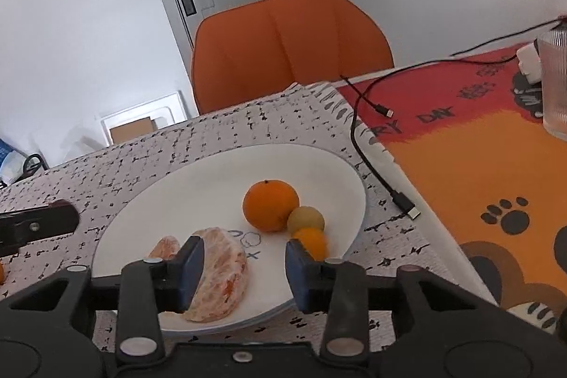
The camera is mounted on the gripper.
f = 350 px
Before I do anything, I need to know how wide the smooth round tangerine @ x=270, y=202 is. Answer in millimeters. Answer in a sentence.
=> Width-wise, the smooth round tangerine @ x=270, y=202 comes in at 36 mm.
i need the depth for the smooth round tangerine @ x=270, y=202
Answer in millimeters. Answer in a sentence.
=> In this image, the depth of the smooth round tangerine @ x=270, y=202 is roughly 254 mm.
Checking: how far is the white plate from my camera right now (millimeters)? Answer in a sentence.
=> The white plate appears at a camera distance of 320 mm.
